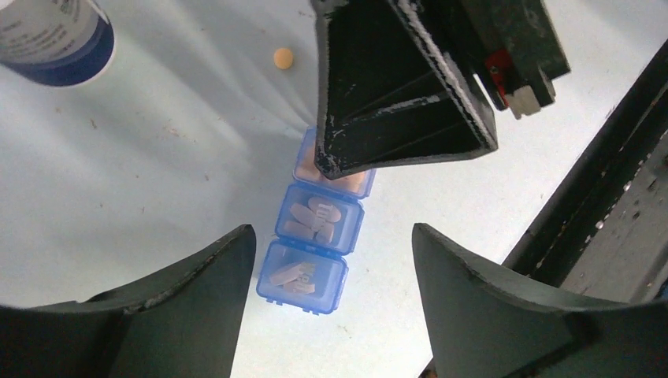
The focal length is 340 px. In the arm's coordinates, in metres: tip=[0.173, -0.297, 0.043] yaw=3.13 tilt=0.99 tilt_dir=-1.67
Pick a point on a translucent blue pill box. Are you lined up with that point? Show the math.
Translucent blue pill box: at (318, 220)
Spot straight below the gripper: (328, 232)
Error right in the picture: about -0.005 m
Error up in the picture: about 0.005 m
Picture right, in the arm's axes = (cos(yaw), sin(yaw)) = (cos(3.13), sin(3.13)) = (-1.000, 0.012)
Picture up, in the arm's axes = (-sin(yaw), cos(yaw)) = (-0.012, -1.000)
Move = error right * picture right + error up * picture up = -0.005 * (-1.000, 0.012) + 0.005 * (-0.012, -1.000) = (0.005, -0.005) m
Goal = tip + move = (0.173, -0.297) + (0.005, -0.005) = (0.178, -0.302) m
Distance to move = sqrt(0.005^2 + (-0.005)^2) = 0.007 m
Lined up (within 0.02 m)? 0.007 < 0.02, so yes
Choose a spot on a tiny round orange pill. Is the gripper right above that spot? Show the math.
Tiny round orange pill: at (283, 57)
Spot straight below the gripper: (328, 232)
Error right in the picture: about -0.024 m
Error up in the picture: about 0.095 m
Picture right, in the arm's axes = (cos(yaw), sin(yaw)) = (cos(3.13), sin(3.13)) = (-1.000, 0.012)
Picture up, in the arm's axes = (-sin(yaw), cos(yaw)) = (-0.012, -1.000)
Move = error right * picture right + error up * picture up = -0.024 * (-1.000, 0.012) + 0.095 * (-0.012, -1.000) = (0.023, -0.095) m
Goal = tip + move = (0.173, -0.297) + (0.023, -0.095) = (0.196, -0.392) m
Distance to move = sqrt(0.023^2 + (-0.095)^2) = 0.098 m
Lined up (within 0.02 m)? 0.098 >= 0.02, so no
